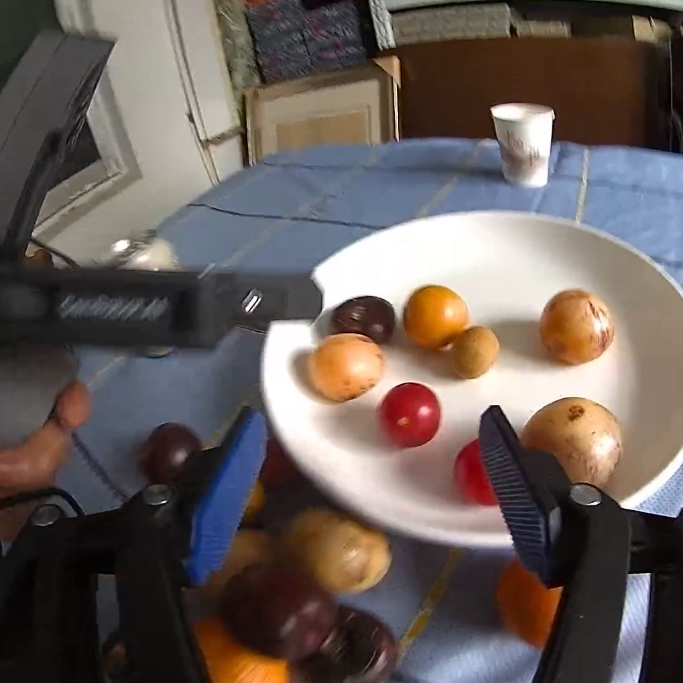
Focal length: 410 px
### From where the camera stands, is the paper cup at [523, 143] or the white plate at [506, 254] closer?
The white plate.

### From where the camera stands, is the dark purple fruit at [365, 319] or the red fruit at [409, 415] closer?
The red fruit.

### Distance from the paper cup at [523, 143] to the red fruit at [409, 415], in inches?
13.9 inches.

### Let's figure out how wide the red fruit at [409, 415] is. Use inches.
1.1 inches.

